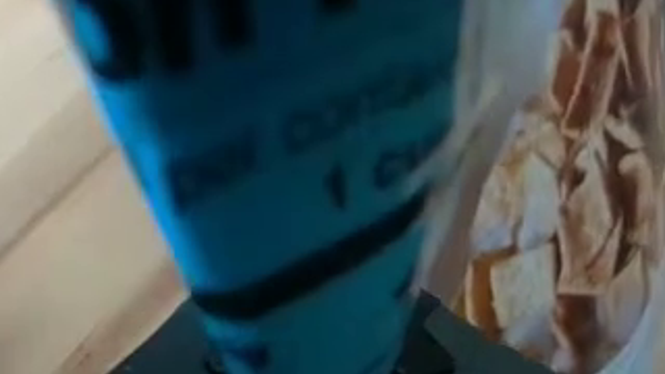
Which object lies further away from the lens, the surface at (439, 335) or the surface at (154, 327)? Reply in plain English.
The surface at (154, 327), it's more distant.

Give me the range from the camera to the surface at (634, 30). Report lengths in m. Reply in plain English.
Its depth is about 0.174 meters.

Depth of the surface at (98, 167) from the viewer, in m? Reply in plain English.
The surface at (98, 167) sits about 0.305 meters away.

In this photo, does the surface at (28, 202) lie less than 0.4 meters from the point the shot was taken from? (Y/N)
Y

